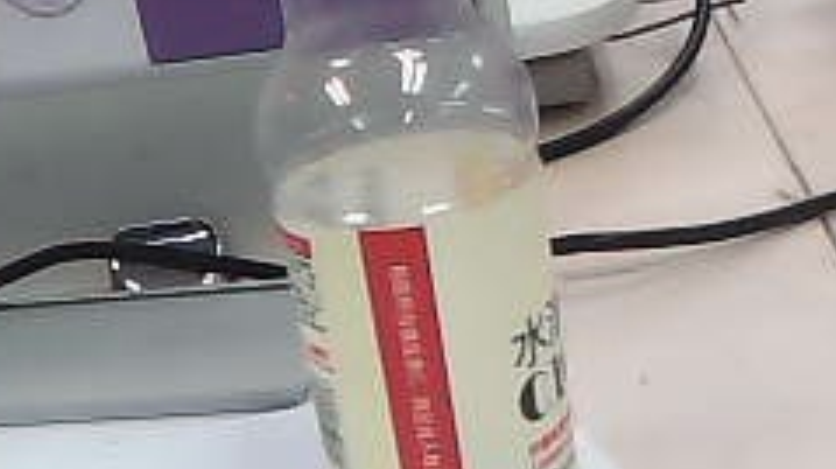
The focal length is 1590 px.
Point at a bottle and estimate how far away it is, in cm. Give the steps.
Location: (407, 204)
Edges: (271, 193), (538, 155)
Size in the image = √((538 - 271)² + (193 - 155)²) = 270 px
True size ≈ 6.1 cm
Depth = focal length × true size / size in the image = 1590 × 6.1 / 270 = 35.9 cm
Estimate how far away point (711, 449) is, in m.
0.45
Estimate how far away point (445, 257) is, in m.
0.35
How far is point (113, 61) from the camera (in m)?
0.57
